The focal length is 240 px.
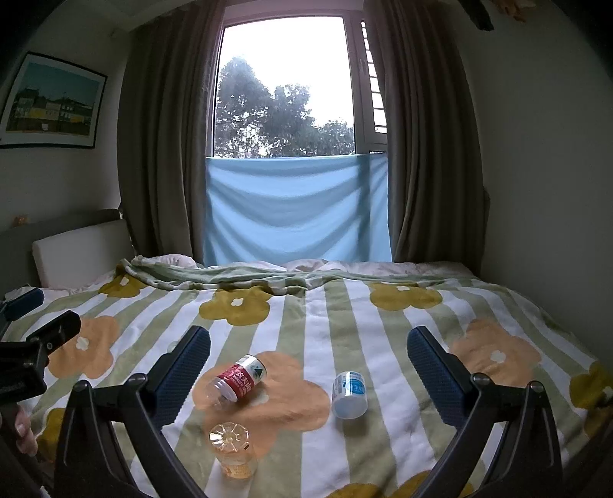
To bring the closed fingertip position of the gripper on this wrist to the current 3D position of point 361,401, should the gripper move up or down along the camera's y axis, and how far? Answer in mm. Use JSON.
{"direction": "down", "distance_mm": 190}

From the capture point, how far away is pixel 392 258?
47.00 inches

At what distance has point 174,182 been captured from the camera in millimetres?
1013

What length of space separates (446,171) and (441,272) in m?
0.522

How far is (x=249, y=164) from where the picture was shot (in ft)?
3.971

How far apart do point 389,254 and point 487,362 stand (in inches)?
37.20

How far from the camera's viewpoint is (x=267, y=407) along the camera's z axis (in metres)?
0.370

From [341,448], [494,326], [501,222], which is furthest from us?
[501,222]

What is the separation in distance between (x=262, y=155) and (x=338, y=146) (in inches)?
17.27

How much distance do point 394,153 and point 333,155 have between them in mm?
359

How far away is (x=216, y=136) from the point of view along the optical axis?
1.210 m

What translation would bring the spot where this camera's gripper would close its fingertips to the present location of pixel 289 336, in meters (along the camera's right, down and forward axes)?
(-0.045, 0.160, 0.472)

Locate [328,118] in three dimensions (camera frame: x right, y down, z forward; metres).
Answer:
(0.129, -0.833, 1.189)

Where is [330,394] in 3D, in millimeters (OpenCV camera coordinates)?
(47, 255, 401)

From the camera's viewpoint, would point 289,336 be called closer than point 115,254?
Yes

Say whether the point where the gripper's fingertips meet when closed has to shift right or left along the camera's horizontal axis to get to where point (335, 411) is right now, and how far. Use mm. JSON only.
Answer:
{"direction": "right", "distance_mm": 49}

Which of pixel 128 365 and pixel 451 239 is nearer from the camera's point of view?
pixel 128 365

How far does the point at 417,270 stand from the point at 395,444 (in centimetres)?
85.5

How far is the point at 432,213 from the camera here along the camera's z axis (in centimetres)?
105.7

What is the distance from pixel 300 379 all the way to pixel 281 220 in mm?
968

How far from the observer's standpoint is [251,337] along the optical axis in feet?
1.951

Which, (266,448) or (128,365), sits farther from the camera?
(128,365)

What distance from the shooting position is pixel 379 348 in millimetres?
524

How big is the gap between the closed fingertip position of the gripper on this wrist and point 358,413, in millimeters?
307

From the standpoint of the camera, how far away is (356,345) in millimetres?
545

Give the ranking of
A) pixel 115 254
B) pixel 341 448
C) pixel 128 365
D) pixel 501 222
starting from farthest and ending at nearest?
pixel 115 254 → pixel 501 222 → pixel 128 365 → pixel 341 448

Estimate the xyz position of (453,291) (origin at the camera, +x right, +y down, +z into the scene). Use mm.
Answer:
(497, 100, 681)
